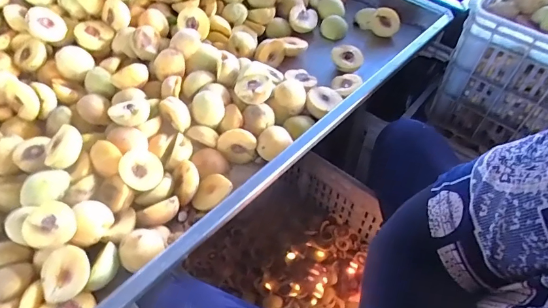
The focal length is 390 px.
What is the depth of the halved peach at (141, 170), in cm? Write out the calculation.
Edge pixels: (118, 170), (163, 170)
True span ≈ 6.7 cm
Apparent span = 163 - 118 = 45 px
Depth = focal length * true span / apparent span = 390 * 6.7 / 45 = 58.1 cm
